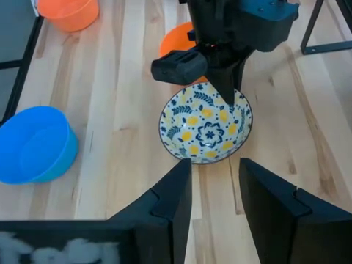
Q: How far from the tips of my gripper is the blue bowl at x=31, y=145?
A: 38.7 centimeters.
